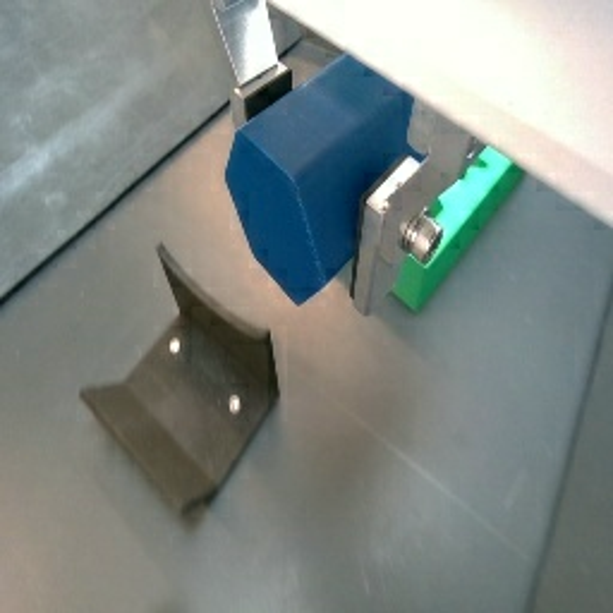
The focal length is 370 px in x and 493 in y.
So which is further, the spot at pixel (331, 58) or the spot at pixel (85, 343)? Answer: the spot at pixel (331, 58)
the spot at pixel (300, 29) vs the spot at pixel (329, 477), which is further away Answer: the spot at pixel (300, 29)
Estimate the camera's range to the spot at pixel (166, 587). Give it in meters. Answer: 0.261m
